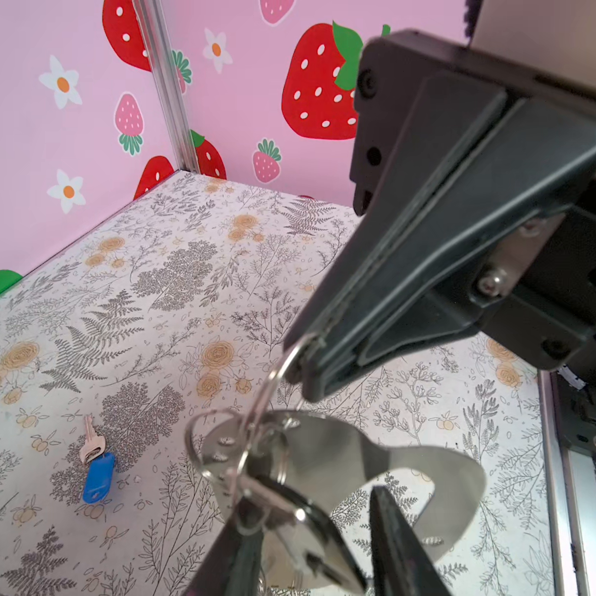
Input: How far forward must the end effector still travel before its fingertips come level with the blue-tagged key at (97, 475), in cm? No need to be exact.
Output: 15 centimeters
Input: how far is the blue-tagged key at (97, 475) off the gripper centerline, left or right, in cm? No need to be exact.
Output: left 20 centimeters
